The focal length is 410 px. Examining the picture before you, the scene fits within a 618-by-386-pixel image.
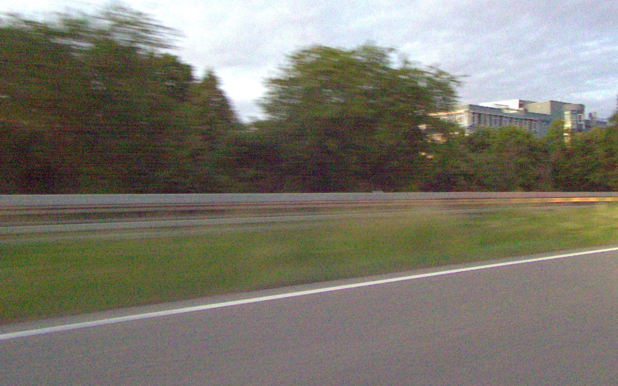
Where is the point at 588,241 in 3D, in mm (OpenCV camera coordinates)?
(6611, 1088, 9815)

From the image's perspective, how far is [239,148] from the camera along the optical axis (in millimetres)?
23406

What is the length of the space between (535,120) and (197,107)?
6587 centimetres

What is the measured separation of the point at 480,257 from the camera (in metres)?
7.75

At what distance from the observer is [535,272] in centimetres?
667

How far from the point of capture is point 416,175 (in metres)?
30.3

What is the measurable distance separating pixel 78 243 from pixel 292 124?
1726 centimetres

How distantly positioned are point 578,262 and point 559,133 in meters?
57.2

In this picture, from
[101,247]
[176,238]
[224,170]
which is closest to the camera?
[101,247]

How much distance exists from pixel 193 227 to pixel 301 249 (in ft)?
7.30

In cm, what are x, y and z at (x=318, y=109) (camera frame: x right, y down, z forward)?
(55, -463, 2334)

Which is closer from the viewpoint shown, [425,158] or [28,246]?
[28,246]

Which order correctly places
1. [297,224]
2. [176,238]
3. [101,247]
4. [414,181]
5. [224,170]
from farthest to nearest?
[414,181], [224,170], [297,224], [176,238], [101,247]

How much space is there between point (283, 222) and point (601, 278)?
17.8 feet

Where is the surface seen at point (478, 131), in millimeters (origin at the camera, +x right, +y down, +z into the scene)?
(24081, -8473, 58495)

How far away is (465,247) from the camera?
25.6 feet

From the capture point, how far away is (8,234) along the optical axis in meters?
6.05

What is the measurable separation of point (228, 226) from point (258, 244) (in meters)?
0.96

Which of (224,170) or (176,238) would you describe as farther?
(224,170)

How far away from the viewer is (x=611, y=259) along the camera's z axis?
7.91 m

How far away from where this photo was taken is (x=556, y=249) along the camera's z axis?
28.9 ft

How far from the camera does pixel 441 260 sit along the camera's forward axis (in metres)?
7.29

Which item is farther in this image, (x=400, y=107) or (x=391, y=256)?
(x=400, y=107)
